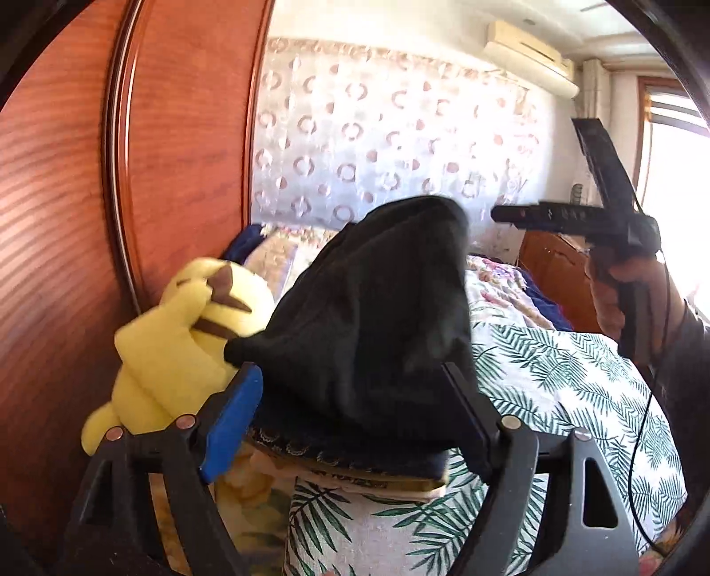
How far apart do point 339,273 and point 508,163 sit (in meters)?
2.079

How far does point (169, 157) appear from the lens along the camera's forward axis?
48.3cm

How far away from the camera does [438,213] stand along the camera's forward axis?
0.258 meters

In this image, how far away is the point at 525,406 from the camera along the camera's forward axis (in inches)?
10.33

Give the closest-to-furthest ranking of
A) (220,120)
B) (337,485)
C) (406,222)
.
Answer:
(337,485) < (406,222) < (220,120)

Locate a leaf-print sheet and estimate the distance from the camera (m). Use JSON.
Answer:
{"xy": [555, 381], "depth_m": 0.295}

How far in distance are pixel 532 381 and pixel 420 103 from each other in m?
1.886

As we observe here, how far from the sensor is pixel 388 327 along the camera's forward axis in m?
0.194

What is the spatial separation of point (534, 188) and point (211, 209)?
219.9cm

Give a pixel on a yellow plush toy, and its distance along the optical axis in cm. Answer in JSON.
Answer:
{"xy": [178, 346], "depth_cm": 31.1}

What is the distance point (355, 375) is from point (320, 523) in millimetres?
127

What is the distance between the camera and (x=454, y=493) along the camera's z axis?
179 mm

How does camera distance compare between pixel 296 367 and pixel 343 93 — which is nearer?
pixel 296 367

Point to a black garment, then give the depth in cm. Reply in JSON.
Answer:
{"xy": [377, 319], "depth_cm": 19.9}

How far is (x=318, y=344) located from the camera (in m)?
0.167

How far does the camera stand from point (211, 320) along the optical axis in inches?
15.28

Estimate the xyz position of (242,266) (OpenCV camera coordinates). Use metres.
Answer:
(-0.334, -0.100, 0.827)

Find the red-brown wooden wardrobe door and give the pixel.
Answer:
[89,222]

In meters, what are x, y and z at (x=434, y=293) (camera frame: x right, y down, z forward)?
(0.070, -0.004, 0.211)

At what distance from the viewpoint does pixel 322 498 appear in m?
0.174

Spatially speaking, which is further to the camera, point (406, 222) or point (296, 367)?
point (406, 222)
